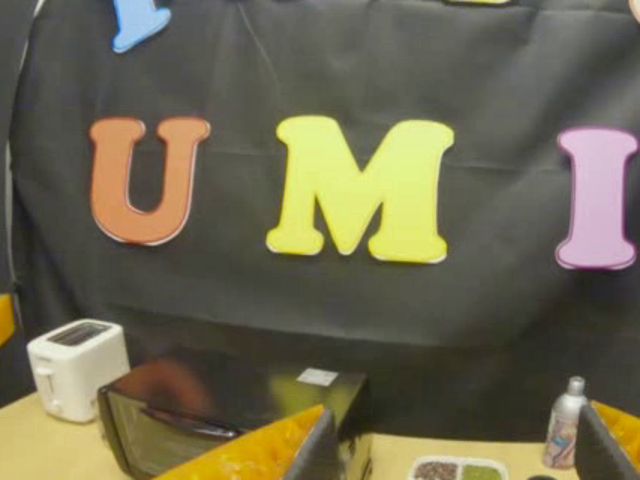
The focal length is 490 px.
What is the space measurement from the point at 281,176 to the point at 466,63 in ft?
1.521

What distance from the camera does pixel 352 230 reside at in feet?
3.129

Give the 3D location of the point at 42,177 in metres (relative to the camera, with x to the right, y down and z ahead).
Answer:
(-0.649, -0.148, 0.956)

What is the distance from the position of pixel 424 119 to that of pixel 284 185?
321 millimetres

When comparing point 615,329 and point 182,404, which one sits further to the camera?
point 615,329

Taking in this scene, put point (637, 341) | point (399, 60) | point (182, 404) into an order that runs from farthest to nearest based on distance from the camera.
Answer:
point (399, 60) → point (637, 341) → point (182, 404)

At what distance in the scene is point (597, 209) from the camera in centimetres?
81.1

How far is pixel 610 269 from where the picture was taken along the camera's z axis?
810mm

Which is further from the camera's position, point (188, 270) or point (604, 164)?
point (188, 270)

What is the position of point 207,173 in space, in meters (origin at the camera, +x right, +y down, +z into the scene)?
(-0.234, -0.149, 0.958)

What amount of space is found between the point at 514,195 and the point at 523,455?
0.560m

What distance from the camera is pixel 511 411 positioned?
87.5 cm

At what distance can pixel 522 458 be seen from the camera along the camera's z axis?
0.713 meters

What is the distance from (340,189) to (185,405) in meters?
0.559

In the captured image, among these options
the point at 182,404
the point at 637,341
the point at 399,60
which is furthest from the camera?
the point at 399,60

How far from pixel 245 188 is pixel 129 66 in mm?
404

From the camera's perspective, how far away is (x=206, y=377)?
2.306 feet

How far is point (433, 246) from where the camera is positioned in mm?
914

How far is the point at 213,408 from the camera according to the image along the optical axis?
0.598 metres

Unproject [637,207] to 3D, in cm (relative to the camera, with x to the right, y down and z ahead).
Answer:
(61.1, -7.1, 78.7)

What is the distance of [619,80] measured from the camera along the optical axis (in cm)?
80.6

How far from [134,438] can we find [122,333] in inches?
13.70

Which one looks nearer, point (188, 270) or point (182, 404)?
point (182, 404)
